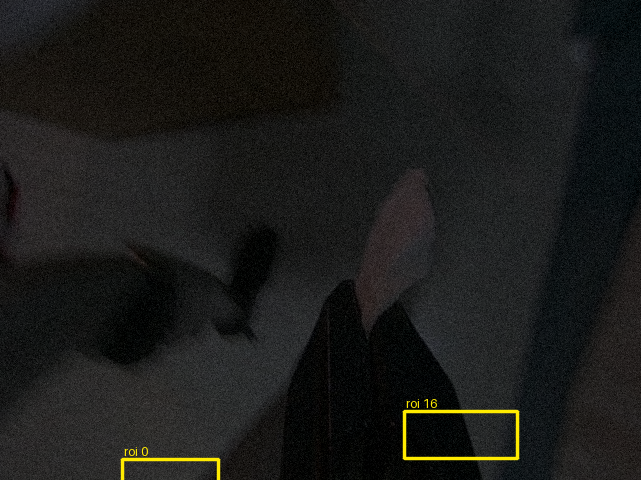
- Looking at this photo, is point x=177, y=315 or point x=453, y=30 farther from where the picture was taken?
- Point x=453, y=30 is the farther one.
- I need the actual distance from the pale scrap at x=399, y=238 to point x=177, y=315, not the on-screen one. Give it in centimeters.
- ~32.8 cm
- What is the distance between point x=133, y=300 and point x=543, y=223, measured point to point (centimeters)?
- Roughly 50.1 cm.
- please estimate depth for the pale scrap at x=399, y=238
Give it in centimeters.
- Approximately 8.3 cm.
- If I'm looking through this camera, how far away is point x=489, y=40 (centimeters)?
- It's roughly 57.2 cm from the lens.
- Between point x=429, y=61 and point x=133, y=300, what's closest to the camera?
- Point x=133, y=300, it seems.
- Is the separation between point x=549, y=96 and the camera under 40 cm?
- No
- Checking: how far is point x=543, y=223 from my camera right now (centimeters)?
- Close to 56.1 cm.
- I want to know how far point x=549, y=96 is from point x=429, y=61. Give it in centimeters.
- Somewhere around 16.4 cm.
